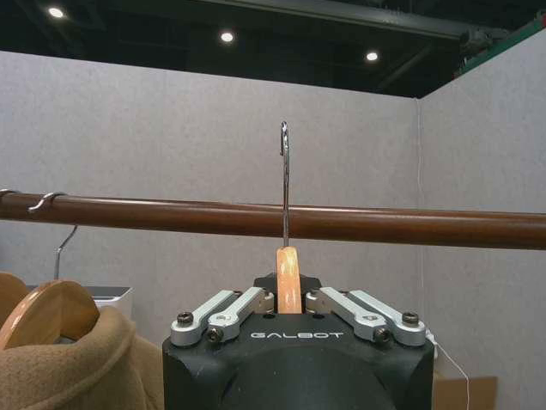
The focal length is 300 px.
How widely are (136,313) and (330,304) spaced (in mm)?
1505

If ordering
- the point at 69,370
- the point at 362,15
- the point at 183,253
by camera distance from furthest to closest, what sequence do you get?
the point at 362,15, the point at 183,253, the point at 69,370

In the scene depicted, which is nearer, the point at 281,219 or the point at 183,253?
the point at 281,219

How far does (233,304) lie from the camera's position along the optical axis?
143 millimetres

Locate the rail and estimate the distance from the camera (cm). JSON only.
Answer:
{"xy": [427, 227], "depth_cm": 19.8}

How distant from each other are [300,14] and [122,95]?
253.4 centimetres

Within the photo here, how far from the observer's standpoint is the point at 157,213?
23.9 centimetres

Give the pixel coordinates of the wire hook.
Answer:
[285, 169]

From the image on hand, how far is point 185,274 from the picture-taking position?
136.9 cm

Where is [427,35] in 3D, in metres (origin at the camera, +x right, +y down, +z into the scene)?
(1.636, -1.786, 3.079)

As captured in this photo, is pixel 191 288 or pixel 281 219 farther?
pixel 191 288

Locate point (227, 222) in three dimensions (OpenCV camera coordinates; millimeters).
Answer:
(-35, 13, 228)

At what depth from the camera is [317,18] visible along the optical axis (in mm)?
2916

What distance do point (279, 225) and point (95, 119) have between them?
1010 mm

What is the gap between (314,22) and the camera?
2985mm

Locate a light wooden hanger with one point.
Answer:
(288, 280)

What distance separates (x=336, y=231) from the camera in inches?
8.32

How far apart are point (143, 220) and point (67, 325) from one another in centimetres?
12.9

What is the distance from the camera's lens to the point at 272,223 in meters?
0.223

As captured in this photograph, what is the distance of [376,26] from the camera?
2.970 m
